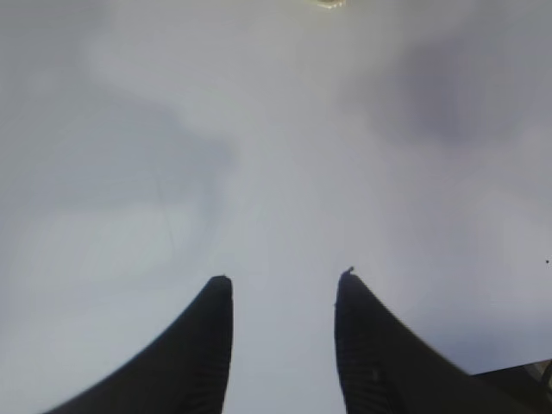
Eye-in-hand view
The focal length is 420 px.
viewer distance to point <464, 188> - 11.6 in
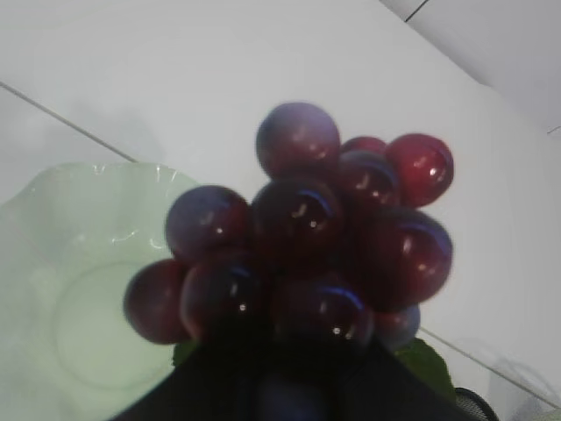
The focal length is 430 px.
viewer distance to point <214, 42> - 20.8 in
